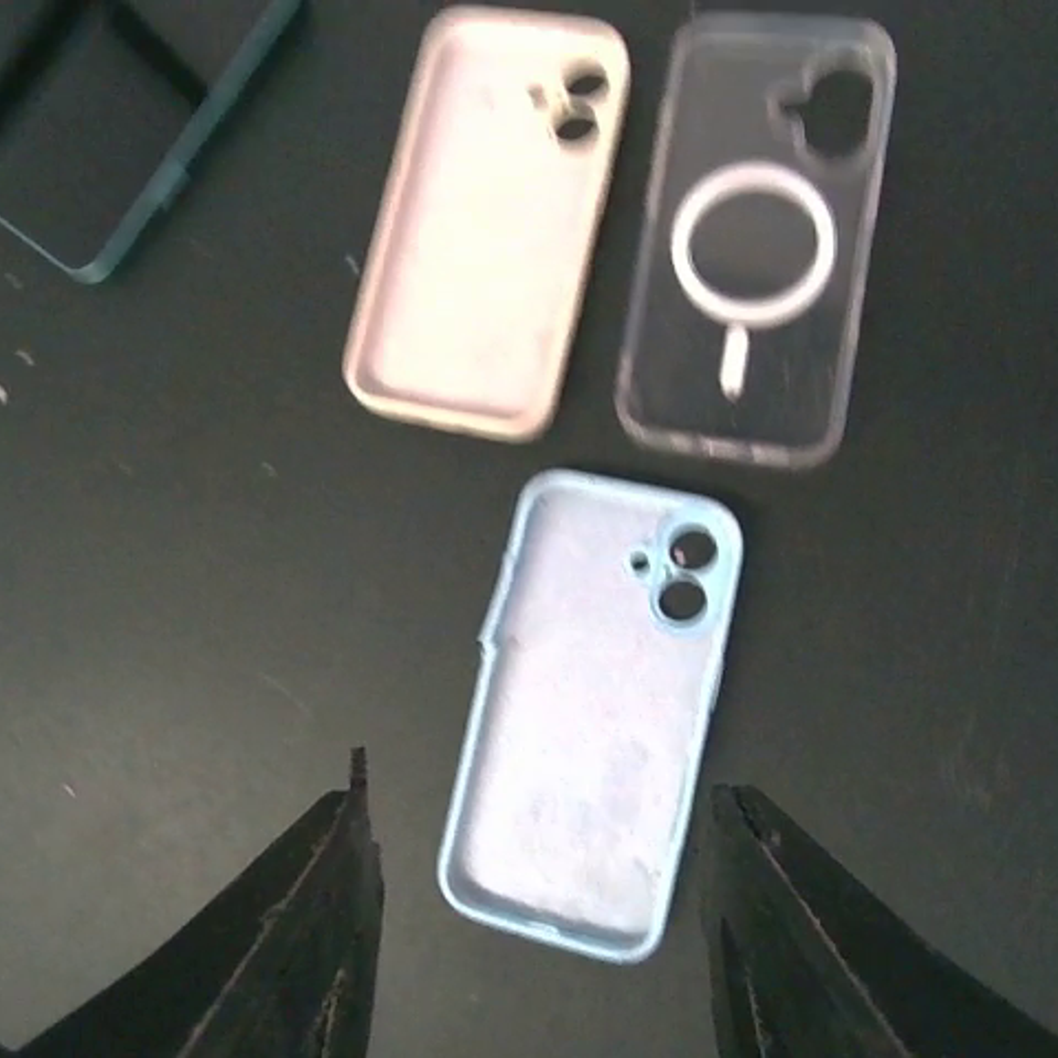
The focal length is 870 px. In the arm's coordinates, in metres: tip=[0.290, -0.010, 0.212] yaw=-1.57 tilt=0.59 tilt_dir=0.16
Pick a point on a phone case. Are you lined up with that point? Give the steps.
Phone case: pixel (600, 671)
Spot straight below the gripper: (602, 704)
Offset right in the image ≈ -0.001 m
Offset up in the image ≈ 0.011 m
Image right, in the arm's axes = (cos(yaw), sin(yaw)) = (cos(-1.57), sin(-1.57)) = (0.001, -1.000)
Image up, in the arm's axes = (-sin(yaw), cos(yaw)) = (1.000, 0.001)
Move = offset right × image right + offset up × image up = -0.001 × (0.001, -1.000) + 0.011 × (1.000, 0.001) = (0.011, 0.001) m
New position = tip + move = (0.290, -0.010) + (0.011, 0.001) = (0.301, -0.009) m
Distance to move = √(0.011² + 0.001²) = 0.011 m
Lined up (within 0.02 m)? 0.011 < 0.02, so yes
